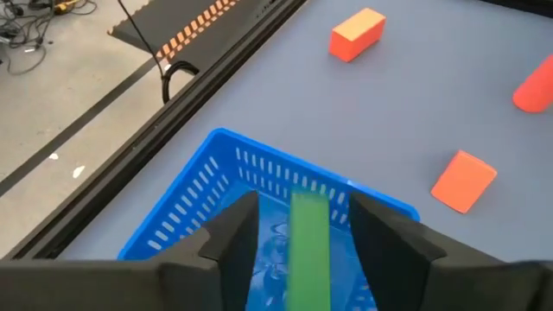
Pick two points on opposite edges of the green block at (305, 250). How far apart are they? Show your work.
Physical span ~ 2.7 cm
Endpoints: (289, 250), (329, 250)
Apparent span = 329 - 289 = 40 px
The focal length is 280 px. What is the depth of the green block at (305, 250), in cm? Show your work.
Depth = focal length * physical span / apparent span = 280 * 2.7 / 40 = 18.9 cm
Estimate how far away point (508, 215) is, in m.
0.223
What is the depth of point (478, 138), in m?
0.261
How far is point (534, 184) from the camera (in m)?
0.235
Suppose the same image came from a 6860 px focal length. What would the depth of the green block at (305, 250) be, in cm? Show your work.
Depth = focal length * physical span / apparent span = 6860 * 2.7 / 40 = 463.1 cm
